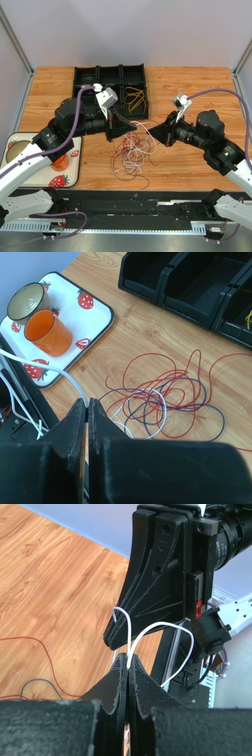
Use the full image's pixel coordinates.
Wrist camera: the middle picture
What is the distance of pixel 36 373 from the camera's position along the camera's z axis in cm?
54.6

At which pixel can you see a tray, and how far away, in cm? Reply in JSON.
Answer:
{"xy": [97, 312], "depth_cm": 56.4}

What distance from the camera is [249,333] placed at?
381 mm

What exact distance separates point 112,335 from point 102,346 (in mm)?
35

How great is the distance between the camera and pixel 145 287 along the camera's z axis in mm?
488

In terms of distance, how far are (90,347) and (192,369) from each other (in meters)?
0.233

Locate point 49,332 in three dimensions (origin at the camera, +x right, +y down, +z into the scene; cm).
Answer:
(-16.7, -10.0, 47.3)

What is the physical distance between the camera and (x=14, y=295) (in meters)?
0.614

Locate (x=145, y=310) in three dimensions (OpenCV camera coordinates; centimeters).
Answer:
(4.3, -15.1, 52.1)

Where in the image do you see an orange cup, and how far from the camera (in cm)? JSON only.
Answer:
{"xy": [48, 333], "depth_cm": 47.2}

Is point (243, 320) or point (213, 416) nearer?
point (213, 416)

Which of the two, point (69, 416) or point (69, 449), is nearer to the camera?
point (69, 449)

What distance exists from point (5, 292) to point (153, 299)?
488 mm

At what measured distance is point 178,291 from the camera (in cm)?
48.6

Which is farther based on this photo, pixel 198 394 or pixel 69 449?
pixel 198 394

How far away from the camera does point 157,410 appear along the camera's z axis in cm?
42.1

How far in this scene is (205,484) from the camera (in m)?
0.033

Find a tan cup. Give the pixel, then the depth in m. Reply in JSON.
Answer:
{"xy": [28, 301], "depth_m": 0.587}

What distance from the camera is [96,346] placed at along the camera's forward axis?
1.726ft

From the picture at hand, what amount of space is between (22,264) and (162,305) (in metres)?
0.475
